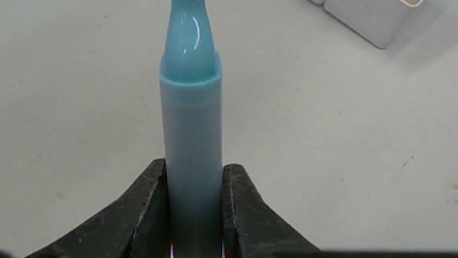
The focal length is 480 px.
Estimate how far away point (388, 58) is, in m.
0.556
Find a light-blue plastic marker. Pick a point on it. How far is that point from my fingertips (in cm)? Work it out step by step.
Where the fingertips would meet: pixel (199, 174), depth ≈ 14.9 cm
Light-blue plastic marker: pixel (192, 75), depth ≈ 10.5 cm
Forward = object depth - fingertip depth = 10.5 - 14.9 = -4.4 cm
Right of the fingertips ≈ 0.0 cm
Down from the fingertips ≈ -2.6 cm
Distance = √(forward² + right² + down²) = √((-4.4)² + 0.0² + (-2.6)²) = 5.1 cm
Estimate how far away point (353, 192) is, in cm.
44.3
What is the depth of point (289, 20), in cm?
56.1
